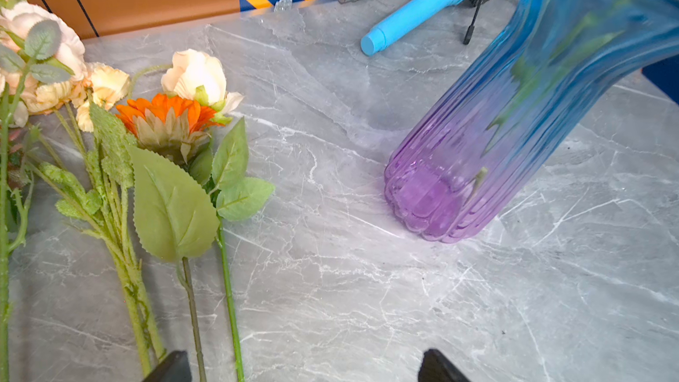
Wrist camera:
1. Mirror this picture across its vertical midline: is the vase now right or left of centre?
left
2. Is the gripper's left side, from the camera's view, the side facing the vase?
no
